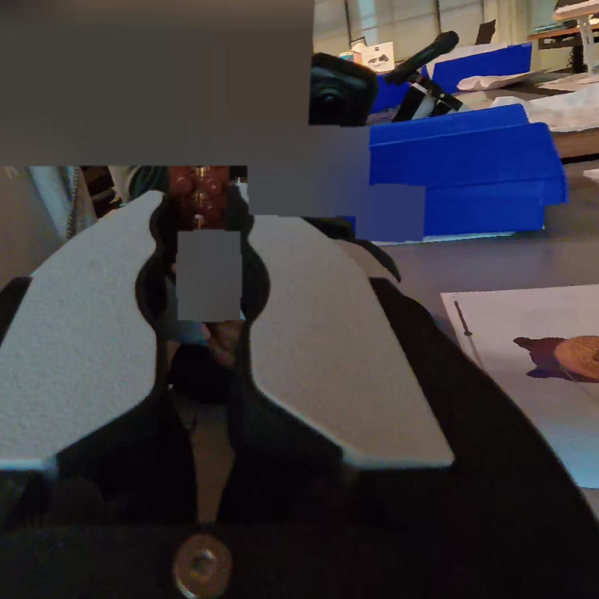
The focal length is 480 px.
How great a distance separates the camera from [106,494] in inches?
2.84

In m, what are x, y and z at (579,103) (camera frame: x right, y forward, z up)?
(0.427, 0.828, 0.316)

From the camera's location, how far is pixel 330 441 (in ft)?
0.230

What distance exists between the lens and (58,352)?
7.3 cm

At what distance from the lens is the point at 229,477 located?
26.9 centimetres

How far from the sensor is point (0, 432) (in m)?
0.063

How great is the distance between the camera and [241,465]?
0.275 m

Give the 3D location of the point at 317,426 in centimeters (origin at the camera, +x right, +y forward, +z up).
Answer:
(0.1, 7.1, -1.7)

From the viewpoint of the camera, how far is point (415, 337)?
3.46 inches

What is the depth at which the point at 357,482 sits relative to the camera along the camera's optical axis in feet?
0.224

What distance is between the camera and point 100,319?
80 mm

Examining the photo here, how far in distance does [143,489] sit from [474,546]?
0.779ft

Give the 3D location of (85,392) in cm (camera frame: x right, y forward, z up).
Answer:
(-3.2, 6.9, -1.4)
